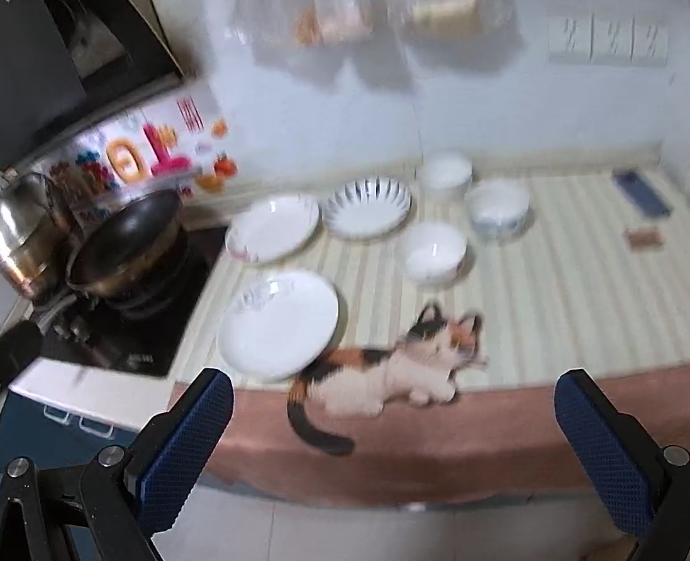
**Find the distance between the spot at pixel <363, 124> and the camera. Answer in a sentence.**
The distance between the lens and the spot at pixel <363, 124> is 73.4cm.

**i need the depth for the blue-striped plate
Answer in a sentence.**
The range from the camera to the blue-striped plate is 79.0cm.

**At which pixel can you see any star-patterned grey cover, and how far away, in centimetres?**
The camera can't see the star-patterned grey cover from here.

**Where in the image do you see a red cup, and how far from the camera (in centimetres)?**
The camera can't see the red cup from here.

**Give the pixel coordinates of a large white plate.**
<278, 322>

